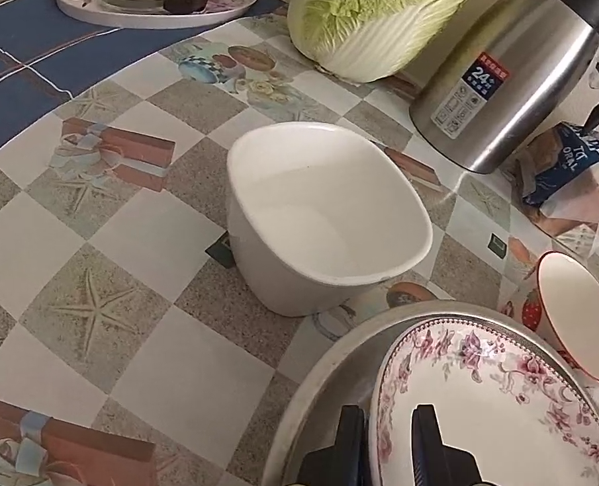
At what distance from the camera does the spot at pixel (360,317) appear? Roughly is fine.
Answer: Somewhere near 0.25m.
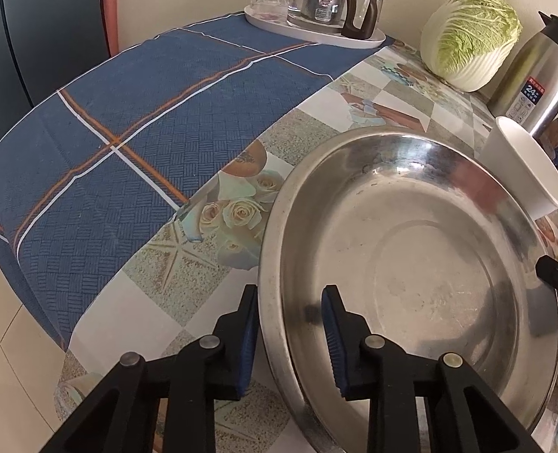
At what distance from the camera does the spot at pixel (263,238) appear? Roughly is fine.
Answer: Somewhere near 0.11m.
